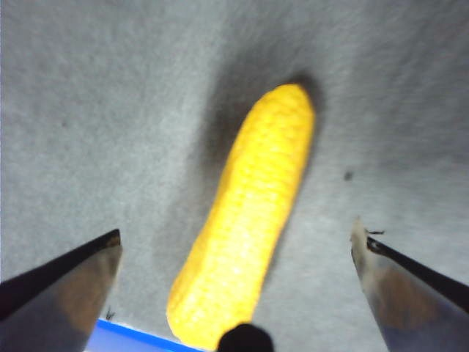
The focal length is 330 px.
Prompt: aligned with the corn at 215,291 within 0.7 inches? Write 1 for yes and 0 for no.
Response: 0

